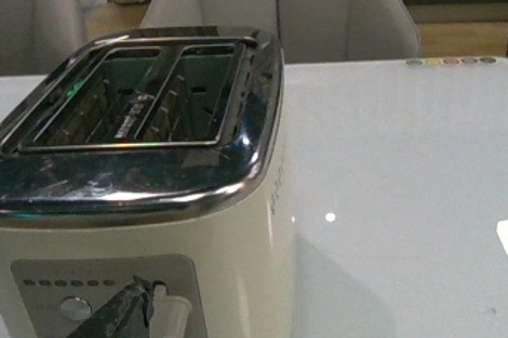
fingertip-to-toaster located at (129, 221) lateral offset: 9.2 centimetres left
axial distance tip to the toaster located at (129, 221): 13.0 centimetres
